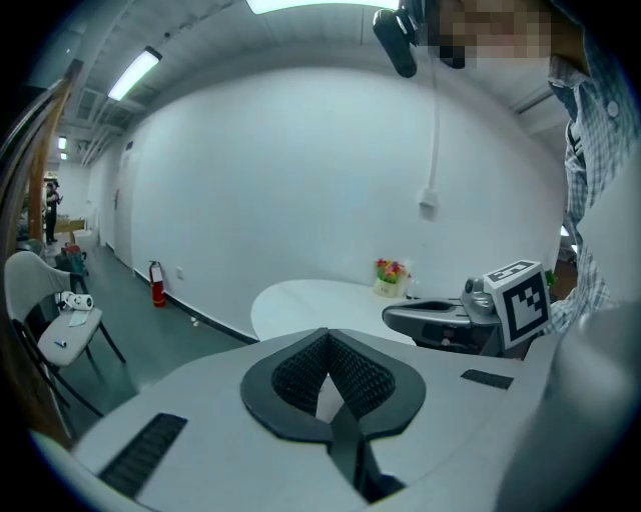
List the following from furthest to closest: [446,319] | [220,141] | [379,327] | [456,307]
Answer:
1. [220,141]
2. [379,327]
3. [456,307]
4. [446,319]

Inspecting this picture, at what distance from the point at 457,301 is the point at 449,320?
0.067 meters

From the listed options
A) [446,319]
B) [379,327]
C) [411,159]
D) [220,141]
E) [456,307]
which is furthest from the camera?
[220,141]

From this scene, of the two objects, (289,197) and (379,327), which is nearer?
(379,327)

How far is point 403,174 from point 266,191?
791 mm

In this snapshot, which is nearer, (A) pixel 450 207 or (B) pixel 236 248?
(A) pixel 450 207

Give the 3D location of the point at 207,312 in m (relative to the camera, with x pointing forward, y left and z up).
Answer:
(1.068, 1.004, -0.496)

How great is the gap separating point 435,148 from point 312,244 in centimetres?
94.6

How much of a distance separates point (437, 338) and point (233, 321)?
1.312m

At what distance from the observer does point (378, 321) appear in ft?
1.699

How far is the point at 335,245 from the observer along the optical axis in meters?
0.843

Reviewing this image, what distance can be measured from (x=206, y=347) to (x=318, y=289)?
105.8 cm

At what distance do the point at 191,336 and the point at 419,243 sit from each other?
1788 mm

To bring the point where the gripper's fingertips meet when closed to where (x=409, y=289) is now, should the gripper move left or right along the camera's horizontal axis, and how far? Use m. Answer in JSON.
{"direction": "right", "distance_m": 0.467}

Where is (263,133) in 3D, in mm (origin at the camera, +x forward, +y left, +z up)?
(769, 384, 776)

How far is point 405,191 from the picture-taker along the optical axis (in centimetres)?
74.5

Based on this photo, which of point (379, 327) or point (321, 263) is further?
point (321, 263)

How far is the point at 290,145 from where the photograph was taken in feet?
2.522

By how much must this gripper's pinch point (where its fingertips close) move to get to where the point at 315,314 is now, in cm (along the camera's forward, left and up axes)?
(38.3, 3.7, -14.9)

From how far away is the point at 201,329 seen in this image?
3.350 ft

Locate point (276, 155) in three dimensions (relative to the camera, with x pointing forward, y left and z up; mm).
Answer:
(788, 284, 599)

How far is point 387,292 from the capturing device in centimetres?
74.8

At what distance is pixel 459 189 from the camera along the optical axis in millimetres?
691

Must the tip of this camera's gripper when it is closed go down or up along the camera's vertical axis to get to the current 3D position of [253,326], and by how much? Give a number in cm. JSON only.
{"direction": "down", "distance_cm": 13.9}

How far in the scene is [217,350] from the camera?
90.5 cm

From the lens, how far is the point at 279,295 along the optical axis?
1.841 feet

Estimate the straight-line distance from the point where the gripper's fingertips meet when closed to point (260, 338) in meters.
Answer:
0.311
